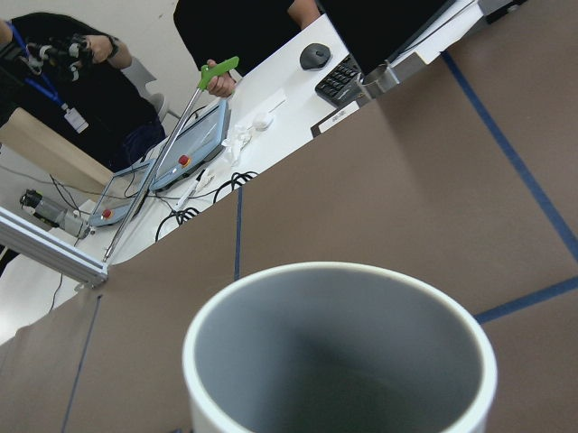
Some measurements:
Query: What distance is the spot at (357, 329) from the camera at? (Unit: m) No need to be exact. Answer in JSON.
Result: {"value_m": 0.15}
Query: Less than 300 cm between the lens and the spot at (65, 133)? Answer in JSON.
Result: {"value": true}
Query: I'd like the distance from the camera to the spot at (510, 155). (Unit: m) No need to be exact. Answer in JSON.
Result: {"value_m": 0.45}
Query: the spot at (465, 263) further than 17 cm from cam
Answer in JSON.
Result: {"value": true}
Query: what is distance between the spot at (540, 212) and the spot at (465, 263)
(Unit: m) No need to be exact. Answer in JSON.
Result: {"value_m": 0.08}
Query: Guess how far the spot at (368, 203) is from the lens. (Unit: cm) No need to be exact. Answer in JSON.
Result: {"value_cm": 55}
